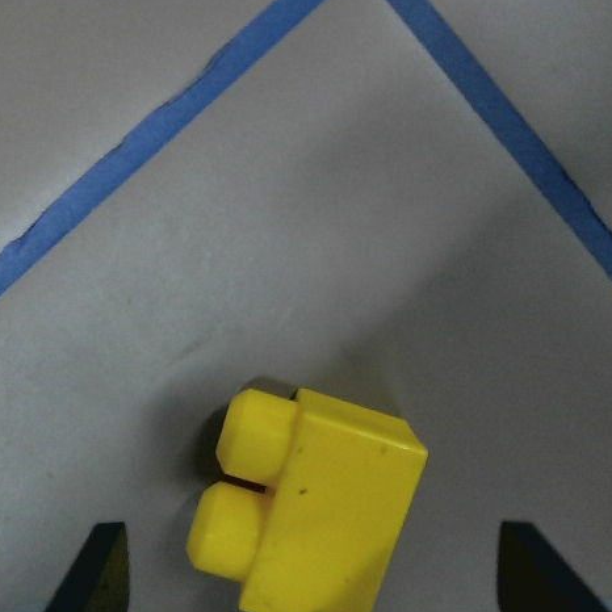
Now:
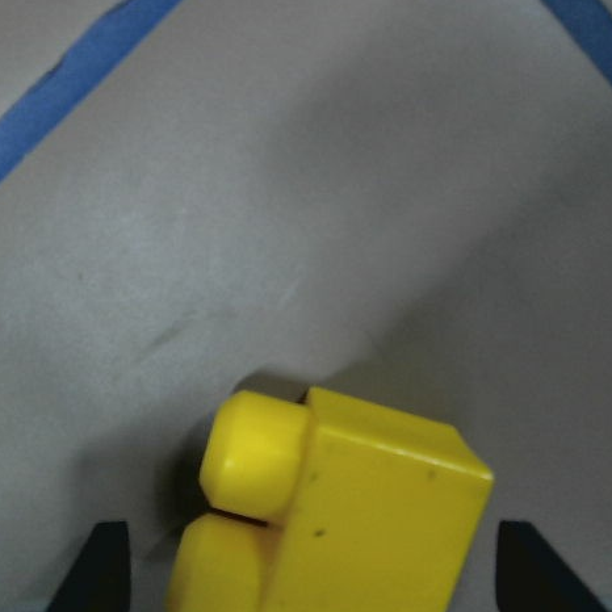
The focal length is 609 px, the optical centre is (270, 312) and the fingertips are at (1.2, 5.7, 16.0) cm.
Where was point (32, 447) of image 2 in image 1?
[87, 429]
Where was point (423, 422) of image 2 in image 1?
[382, 415]
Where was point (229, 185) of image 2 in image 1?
[243, 235]
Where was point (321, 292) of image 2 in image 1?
[308, 316]
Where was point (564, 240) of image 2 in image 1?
[489, 284]
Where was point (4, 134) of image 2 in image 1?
[78, 194]
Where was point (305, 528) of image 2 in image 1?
[293, 487]
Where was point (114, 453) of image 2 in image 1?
[150, 434]
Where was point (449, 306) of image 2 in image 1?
[403, 330]
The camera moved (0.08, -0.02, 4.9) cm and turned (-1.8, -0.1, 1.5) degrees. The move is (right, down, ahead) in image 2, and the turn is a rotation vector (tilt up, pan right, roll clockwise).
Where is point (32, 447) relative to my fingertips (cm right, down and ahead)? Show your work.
Same point in image 1: (87, 429)
Lens distortion: small
Without the rotation = (87, 429) rotated by (1.8, 0.1, -1.5) degrees = (92, 414)
Disparity in x = 92 − 32 = 60 px
Pixels from centre = 92 − 270 = -178 px
Depth = (focal length × move right − pixels from centre × move ahead) / disparity = (609 × 0.08 − (-178) × 4.9) / 60 = (48.72 − (-872.2)) / 60 = 920.92 / 60 = 15.3 cm
Right of the camera = (x − centre x) × depth / focal length = (32 − 270) × 15.3 / 609 = -6.0 cm
Down from the camera = (y − centre y) × depth / focal length = (447 − 312) × 15.3 / 609 = 3.4 cm
From the fingertips = (right, down, depth) − fingertips = (-6.0, 3.4, 15.3) − (1.2, 5.7, 16.0) = (-7.2, -2.3, -0.7) cm
Between the fingers? no
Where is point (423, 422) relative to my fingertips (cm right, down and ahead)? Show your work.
Same point in image 1: (382, 415)
Lens distortion: small
Without the rotation = (382, 415) rotated by (1.8, 0.1, -1.5) degrees = (385, 392)
Disparity in x = 385 − 423 = -38 px
Pixels from centre = 385 − 270 = 115 px
Depth = (focal length × move right − pixels from centre × move ahead) / disparity = (609 × 0.08 − 115 × 4.9) / (-38) = (48.72 − 563.5) / (-38) = -514.78 / (-38) = 13.5 cm
Right of the camera = (x − centre x) × depth / focal length = (423 − 270) × 13.5 / 609 = 3.4 cm
Down from the camera = (y − centre y) × depth / focal length = (422 − 312) × 13.5 / 609 = 2.4 cm
From the fingertips = (right, down, depth) − fingertips = (3.4, 2.4, 13.5) − (1.2, 5.7, 16.0) = (2.2, -3.3, -2.5) cm
Between the fingers? no
